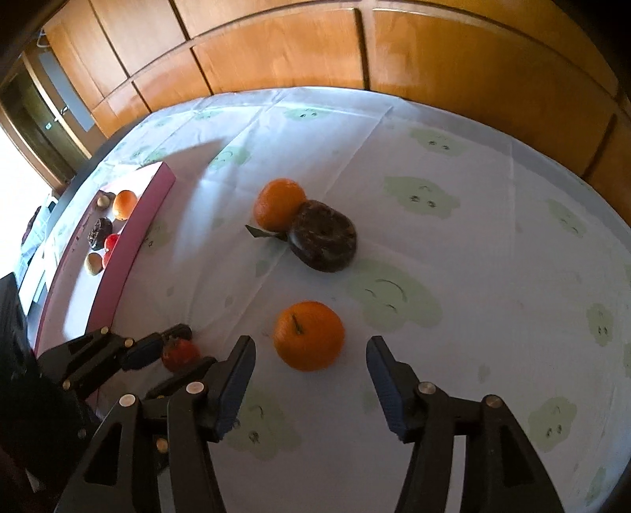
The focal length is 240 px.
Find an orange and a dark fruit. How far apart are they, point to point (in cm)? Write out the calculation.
Orange: at (307, 332), depth ≈ 11.8 cm
Dark fruit: at (323, 237), depth ≈ 14.8 cm
Gap in the image plane ≈ 5.2 cm
Depth gap = 14.8 − 11.8 = 3.0 cm
Distance = √(gap in the image plane² + depth gap²) = √(5.2² + 3.0²) = 6.0 cm
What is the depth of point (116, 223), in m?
0.245
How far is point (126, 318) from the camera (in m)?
0.176
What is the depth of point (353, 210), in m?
0.186
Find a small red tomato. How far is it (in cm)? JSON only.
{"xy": [178, 353], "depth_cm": 13.3}
